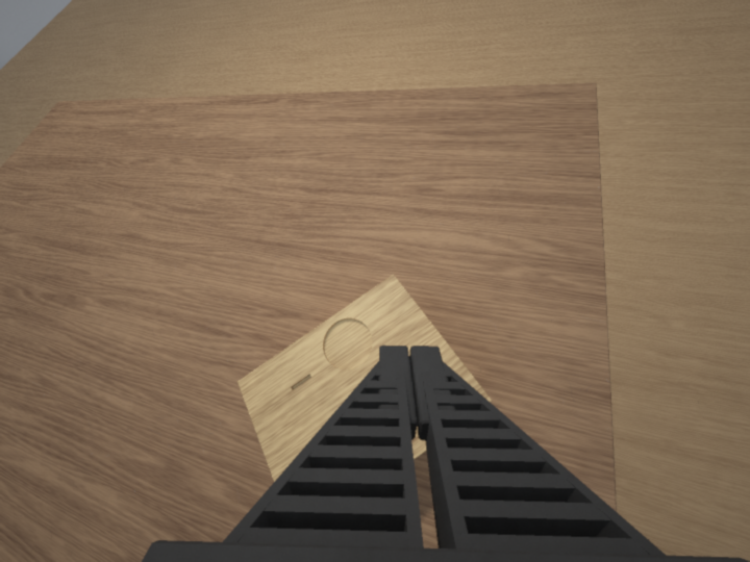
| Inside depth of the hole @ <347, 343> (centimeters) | 0.5 |
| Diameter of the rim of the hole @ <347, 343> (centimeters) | 5.2 |
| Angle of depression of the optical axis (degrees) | 65 |
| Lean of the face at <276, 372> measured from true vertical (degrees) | 90 |
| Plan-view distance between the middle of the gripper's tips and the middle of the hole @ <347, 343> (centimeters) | 8.0 |
